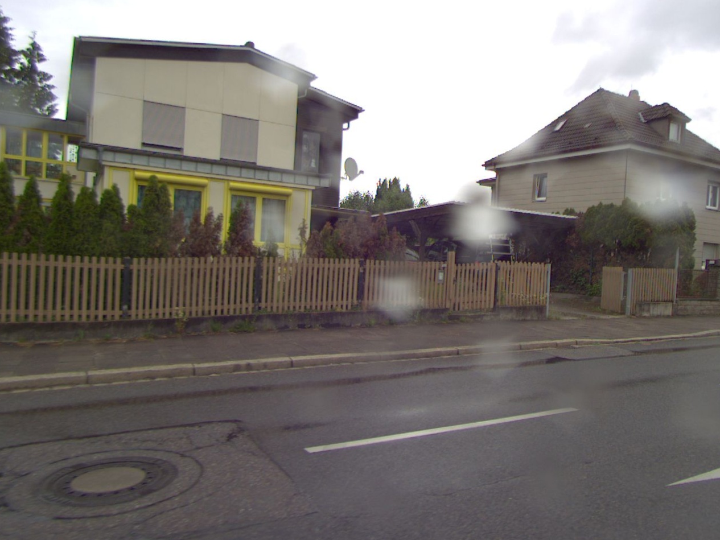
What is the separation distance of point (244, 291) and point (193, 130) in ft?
32.3

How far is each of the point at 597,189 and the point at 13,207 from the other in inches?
872

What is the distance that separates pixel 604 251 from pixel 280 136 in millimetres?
11637

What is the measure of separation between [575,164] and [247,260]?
19942mm

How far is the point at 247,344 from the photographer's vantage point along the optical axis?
8485 mm

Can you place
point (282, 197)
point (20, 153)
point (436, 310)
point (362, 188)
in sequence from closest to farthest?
point (436, 310) < point (282, 197) < point (20, 153) < point (362, 188)

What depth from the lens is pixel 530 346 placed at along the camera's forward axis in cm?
973

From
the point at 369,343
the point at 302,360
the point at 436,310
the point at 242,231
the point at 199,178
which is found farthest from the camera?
the point at 199,178

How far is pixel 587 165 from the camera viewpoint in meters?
24.8

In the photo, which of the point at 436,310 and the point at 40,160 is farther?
the point at 40,160

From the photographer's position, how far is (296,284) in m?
10.6

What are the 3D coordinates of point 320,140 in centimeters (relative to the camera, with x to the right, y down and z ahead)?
(-153, -490, 2200)

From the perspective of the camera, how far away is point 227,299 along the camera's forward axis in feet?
32.2

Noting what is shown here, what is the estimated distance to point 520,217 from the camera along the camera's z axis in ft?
62.2

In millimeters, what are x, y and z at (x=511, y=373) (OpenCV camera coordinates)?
(3446, 2248, 12561)

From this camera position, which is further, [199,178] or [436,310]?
[199,178]

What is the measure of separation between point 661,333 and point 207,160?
1266 cm

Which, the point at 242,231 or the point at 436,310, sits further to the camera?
the point at 436,310

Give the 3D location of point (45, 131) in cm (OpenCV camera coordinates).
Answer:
(-1351, -576, 2483)

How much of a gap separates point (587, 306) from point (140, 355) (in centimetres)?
1234

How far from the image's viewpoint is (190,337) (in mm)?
8798

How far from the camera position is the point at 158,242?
32.7 feet

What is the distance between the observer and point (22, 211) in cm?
902
